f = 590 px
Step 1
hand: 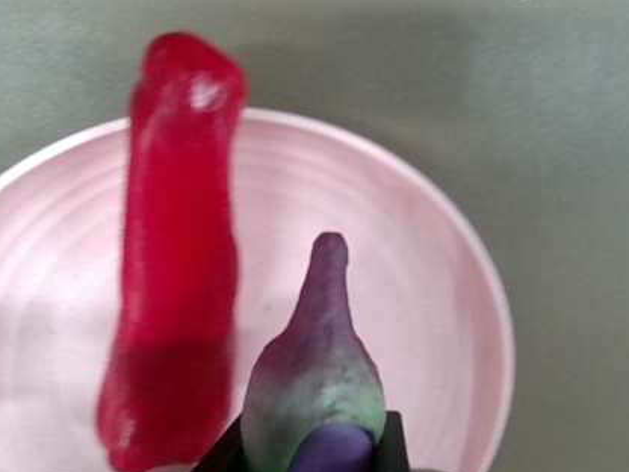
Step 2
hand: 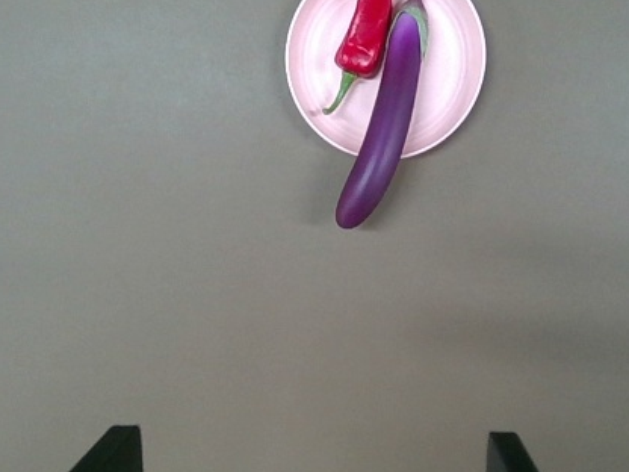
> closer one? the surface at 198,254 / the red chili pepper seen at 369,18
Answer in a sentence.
The nearer to the camera, of the surface at 198,254 and the red chili pepper seen at 369,18, is the red chili pepper seen at 369,18.
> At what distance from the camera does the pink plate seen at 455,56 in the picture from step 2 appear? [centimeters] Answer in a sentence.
Measured from the camera, the pink plate seen at 455,56 in the picture from step 2 is 58.6 centimeters away.
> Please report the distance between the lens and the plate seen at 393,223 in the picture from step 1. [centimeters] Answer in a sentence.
The plate seen at 393,223 in the picture from step 1 is at a depth of 19.7 centimeters.
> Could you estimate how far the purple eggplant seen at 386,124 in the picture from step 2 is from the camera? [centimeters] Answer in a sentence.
Along the camera's viewing axis, the purple eggplant seen at 386,124 in the picture from step 2 is 55.6 centimeters out.
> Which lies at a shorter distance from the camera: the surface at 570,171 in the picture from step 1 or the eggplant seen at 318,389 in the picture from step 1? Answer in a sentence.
Looking at the surface at 570,171 in the picture from step 1 and the eggplant seen at 318,389 in the picture from step 1, what sits nearer the lens is the eggplant seen at 318,389 in the picture from step 1.
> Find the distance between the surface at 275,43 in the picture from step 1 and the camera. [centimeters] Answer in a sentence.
In camera coordinates, the surface at 275,43 in the picture from step 1 has a depth of 19.1 centimeters.
